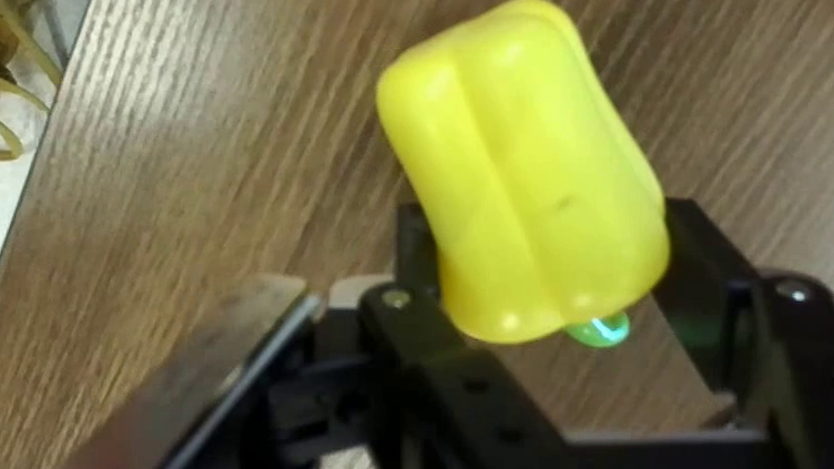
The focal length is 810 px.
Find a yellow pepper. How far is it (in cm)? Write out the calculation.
Position in the image: (524, 162)
Endpoints: (473, 19), (579, 325)
Span in the image = √((579 - 473)² + (325 - 19)²) = 324 px
Physical span ≈ 6.4 cm
Distance = focal length · physical span / span in the image = 810 · 6.4 / 324 = 16.0 cm
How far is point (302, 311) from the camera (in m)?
0.12
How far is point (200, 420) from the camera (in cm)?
9.5
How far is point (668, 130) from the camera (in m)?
0.21
